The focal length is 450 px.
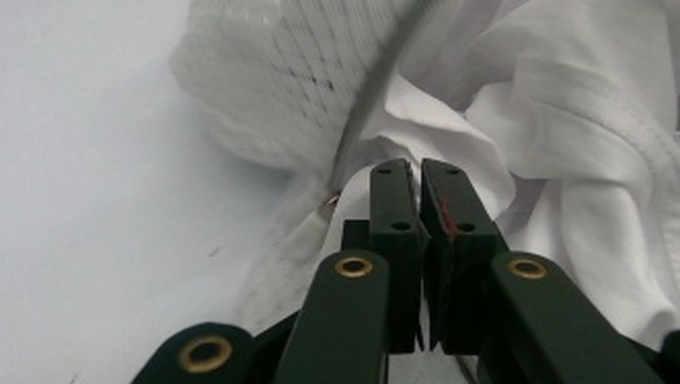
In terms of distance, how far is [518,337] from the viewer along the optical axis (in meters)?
0.061

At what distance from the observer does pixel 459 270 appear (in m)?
0.077

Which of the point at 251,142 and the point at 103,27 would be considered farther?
the point at 103,27

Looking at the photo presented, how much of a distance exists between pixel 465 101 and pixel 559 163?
0.065 metres

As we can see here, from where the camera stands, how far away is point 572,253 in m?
0.109

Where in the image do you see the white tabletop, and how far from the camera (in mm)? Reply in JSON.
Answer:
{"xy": [50, 155], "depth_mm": 187}

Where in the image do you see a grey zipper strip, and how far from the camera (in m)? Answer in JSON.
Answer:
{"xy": [399, 44], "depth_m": 0.102}

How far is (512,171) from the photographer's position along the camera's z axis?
13.3cm

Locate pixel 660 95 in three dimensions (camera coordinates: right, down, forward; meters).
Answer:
(0.086, -0.026, 0.112)

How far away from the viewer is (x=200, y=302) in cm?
15.3

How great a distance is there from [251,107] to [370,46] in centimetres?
6.0

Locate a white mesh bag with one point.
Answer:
(274, 44)

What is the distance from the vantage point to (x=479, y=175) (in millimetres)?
133

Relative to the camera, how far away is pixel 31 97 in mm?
207

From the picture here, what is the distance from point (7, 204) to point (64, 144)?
1.29 inches

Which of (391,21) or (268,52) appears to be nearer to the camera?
(391,21)

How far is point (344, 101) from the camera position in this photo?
118 millimetres

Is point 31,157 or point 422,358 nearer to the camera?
point 422,358

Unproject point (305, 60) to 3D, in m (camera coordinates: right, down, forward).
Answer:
(-0.010, -0.038, 0.128)

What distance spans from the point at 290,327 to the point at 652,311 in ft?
0.261
